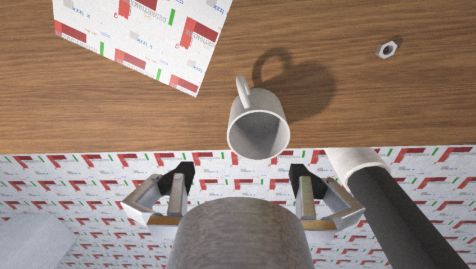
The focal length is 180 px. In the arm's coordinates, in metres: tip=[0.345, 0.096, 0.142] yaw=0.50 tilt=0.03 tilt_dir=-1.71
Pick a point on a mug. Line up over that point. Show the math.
Mug: pixel (256, 126)
Spot straight below the gripper: (244, 100)
Error right in the picture ≈ 0.023 m
Error up in the picture ≈ -0.079 m
Picture right, in the arm's axes = (cos(yaw), sin(yaw)) = (cos(0.50), sin(0.50)) = (0.878, 0.479)
Picture up, in the arm's axes = (-sin(yaw), cos(yaw)) = (-0.479, 0.878)
Move = error right × picture right + error up × picture up = 0.023 × (0.878, 0.479) + (-0.079) × (-0.479, 0.878) = (0.058, -0.058) m
New position = tip + move = (0.345, 0.096) + (0.058, -0.058) = (0.403, 0.038) m
Length of the move = √(0.058² + (-0.058)²) = 0.082 m
Lined up already (within 0.02 m)? 0.082 ≥ 0.02, so no
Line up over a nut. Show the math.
Nut: pixel (389, 51)
Spot straight below the gripper: (244, 100)
Error right in the picture ≈ 0.195 m
Error up in the picture ≈ 0.048 m
Picture right, in the arm's axes = (cos(yaw), sin(yaw)) = (cos(0.50), sin(0.50)) = (0.878, 0.479)
Picture up, in the arm's axes = (-sin(yaw), cos(yaw)) = (-0.479, 0.878)
Move = error right × picture right + error up × picture up = 0.195 × (0.878, 0.479) + 0.048 × (-0.479, 0.878) = (0.148, 0.136) m
New position = tip + move = (0.345, 0.096) + (0.148, 0.136) = (0.493, 0.232) m
Length of the move = √(0.148² + 0.136²) = 0.201 m
Lined up already (within 0.02 m)? 0.201 ≥ 0.02, so no
